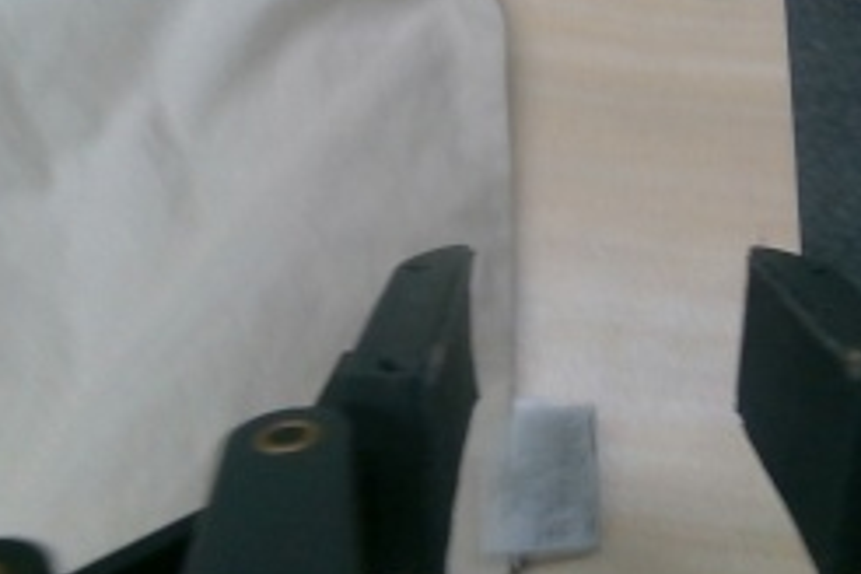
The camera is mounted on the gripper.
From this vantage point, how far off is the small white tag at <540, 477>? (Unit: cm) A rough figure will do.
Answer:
Around 15 cm
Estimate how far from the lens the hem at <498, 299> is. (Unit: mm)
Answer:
Around 161 mm
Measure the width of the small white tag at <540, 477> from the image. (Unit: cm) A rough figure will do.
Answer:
Around 2 cm
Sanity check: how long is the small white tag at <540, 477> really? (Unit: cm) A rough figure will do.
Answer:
Around 3 cm
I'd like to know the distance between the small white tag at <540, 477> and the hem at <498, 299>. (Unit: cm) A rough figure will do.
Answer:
Around 4 cm
